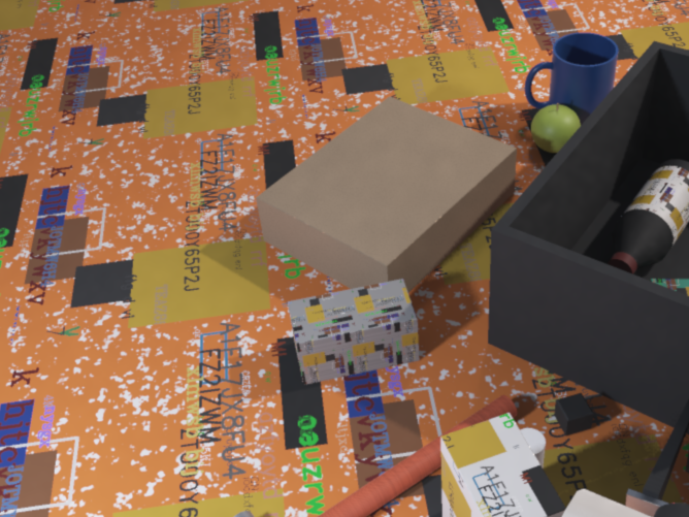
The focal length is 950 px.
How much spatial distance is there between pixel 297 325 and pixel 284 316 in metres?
0.107

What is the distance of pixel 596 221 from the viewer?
3.844 feet

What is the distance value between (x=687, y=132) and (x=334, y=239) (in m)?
0.476

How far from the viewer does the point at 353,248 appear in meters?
1.071

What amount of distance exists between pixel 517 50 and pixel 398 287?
60.9 cm

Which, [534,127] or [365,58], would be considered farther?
[365,58]

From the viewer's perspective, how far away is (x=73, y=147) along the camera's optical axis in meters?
1.381

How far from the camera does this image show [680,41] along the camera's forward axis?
4.769 feet

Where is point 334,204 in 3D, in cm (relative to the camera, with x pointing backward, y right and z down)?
(-112.8, -1.2, -6.4)

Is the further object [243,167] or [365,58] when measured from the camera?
[365,58]

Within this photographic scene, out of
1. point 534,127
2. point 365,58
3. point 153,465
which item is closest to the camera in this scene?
point 153,465

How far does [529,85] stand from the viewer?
4.226 ft

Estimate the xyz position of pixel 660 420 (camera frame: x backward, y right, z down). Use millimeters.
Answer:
(-953, 319, 164)

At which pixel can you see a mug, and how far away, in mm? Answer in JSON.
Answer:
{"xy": [578, 79], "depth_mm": 1247}

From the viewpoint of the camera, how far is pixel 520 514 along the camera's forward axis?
27.84 inches

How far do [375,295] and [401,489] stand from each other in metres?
0.214

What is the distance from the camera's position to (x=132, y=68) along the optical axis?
1524 mm

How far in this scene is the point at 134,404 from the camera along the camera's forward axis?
1029mm
